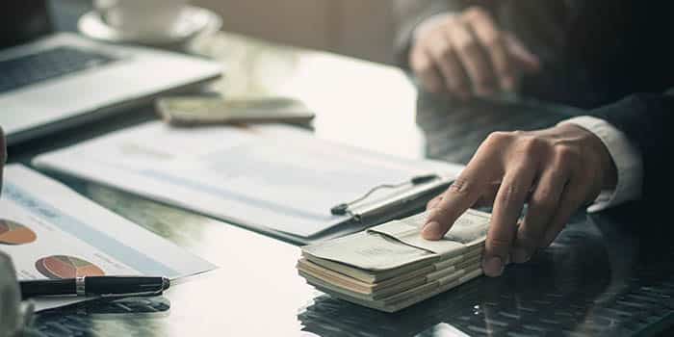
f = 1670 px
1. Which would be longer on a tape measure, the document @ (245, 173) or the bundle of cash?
document
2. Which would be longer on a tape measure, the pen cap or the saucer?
saucer
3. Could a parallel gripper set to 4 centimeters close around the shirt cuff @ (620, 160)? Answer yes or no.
No.
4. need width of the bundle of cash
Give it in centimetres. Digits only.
6
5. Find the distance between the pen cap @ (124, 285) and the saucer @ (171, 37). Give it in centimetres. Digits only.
69
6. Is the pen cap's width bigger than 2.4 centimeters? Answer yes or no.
No.
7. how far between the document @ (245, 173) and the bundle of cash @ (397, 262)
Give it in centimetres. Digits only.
29
